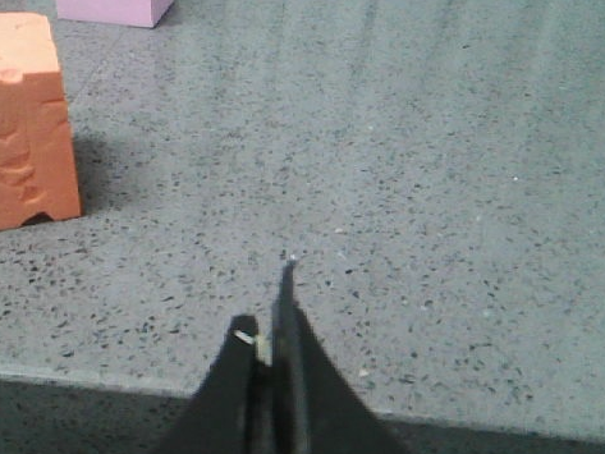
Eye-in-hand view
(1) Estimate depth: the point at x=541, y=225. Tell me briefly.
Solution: Somewhere near 253 millimetres.
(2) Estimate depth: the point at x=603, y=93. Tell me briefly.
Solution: Somewhere near 362 millimetres.
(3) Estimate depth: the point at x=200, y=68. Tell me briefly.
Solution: Somewhere near 349 millimetres.
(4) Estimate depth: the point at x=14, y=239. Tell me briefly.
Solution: Somewhere near 218 millimetres.
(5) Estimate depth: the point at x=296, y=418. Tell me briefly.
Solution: Somewhere near 81 millimetres.
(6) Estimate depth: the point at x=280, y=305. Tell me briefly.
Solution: Somewhere near 114 millimetres.
